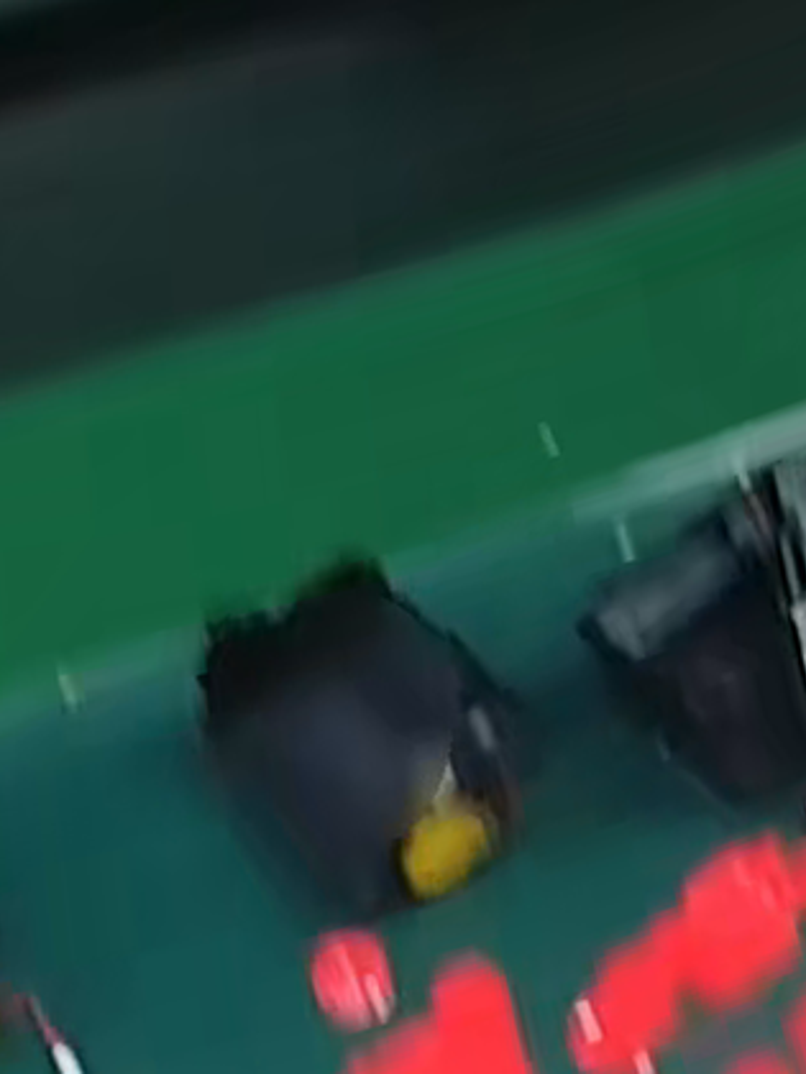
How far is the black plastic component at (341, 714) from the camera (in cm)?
43.1
